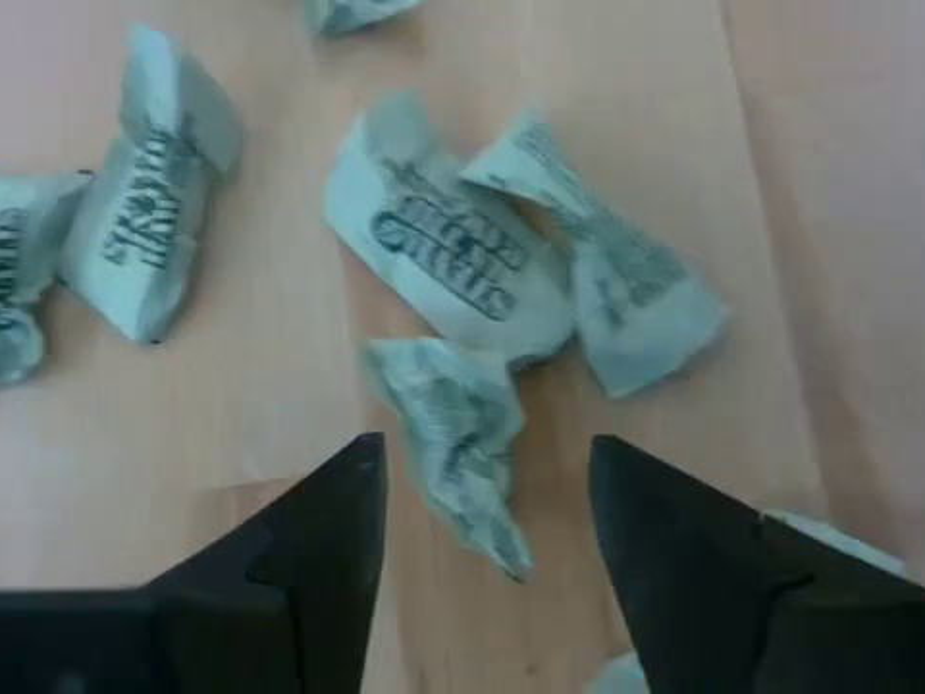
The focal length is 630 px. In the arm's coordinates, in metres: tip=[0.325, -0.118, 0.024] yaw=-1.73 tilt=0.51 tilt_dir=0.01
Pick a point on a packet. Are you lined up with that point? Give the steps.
Packet: at (130, 247)
Where the gripper would land: (491, 461)
Offset right in the picture: about -0.076 m
Offset up in the picture: about 0.045 m
Picture right, in the arm's axes = (cos(yaw), sin(yaw)) = (cos(-1.73), sin(-1.73)) = (-0.159, -0.987)
Picture up, in the arm's axes = (-sin(yaw), cos(yaw)) = (0.987, -0.159)
Move = offset right * picture right + offset up * picture up = -0.076 * (-0.159, -0.987) + 0.045 * (0.987, -0.159) = (0.056, 0.068) m
Target = tip + move = (0.325, -0.118) + (0.056, 0.068) = (0.381, -0.050) m
Length of the move = sqrt(0.056^2 + 0.068^2) = 0.088 m
Lined up (within 0.02 m)? 0.088 >= 0.02, so no
